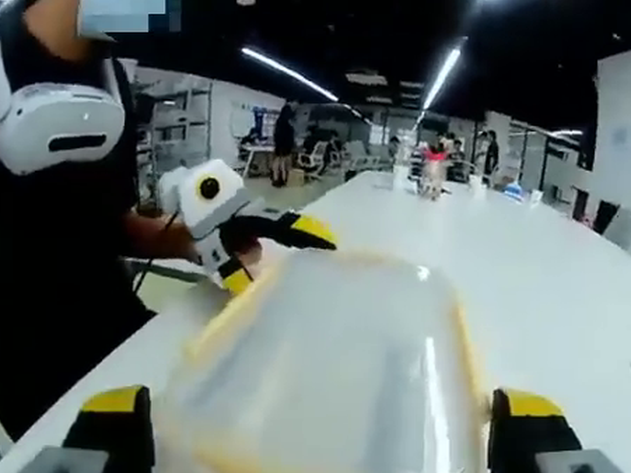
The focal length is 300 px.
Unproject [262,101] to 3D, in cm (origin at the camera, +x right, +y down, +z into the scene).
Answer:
(-106.5, -274.0, 547.6)

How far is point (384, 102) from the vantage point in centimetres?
574.4

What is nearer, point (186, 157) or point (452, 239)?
point (452, 239)

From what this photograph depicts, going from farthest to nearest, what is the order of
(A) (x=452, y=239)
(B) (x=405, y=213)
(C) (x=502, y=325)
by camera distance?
(B) (x=405, y=213) > (A) (x=452, y=239) > (C) (x=502, y=325)

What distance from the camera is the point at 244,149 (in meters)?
5.41

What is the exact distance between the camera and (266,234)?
0.994 ft

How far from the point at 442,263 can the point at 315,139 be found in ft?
18.68

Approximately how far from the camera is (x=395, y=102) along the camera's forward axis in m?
5.70

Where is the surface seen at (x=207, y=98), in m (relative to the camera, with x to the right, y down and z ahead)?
(-1.738, -2.276, 4.229)

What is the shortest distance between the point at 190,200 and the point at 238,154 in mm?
5448

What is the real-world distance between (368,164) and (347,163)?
42.0cm

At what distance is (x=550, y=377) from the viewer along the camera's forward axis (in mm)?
194

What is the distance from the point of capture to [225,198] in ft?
0.96

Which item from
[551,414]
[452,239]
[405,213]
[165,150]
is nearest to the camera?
[551,414]

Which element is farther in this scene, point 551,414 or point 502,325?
point 502,325

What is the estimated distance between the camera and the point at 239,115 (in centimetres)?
513.5

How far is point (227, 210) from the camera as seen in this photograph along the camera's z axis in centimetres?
30.1

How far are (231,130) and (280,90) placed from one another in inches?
61.92

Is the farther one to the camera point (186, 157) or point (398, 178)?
point (186, 157)

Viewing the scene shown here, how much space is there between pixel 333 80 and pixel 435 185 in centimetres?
575.5

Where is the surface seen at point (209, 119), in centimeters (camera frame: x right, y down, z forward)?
(-174.0, -195.7, 440.4)

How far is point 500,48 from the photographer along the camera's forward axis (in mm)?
2778

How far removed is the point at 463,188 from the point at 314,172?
14.633 ft
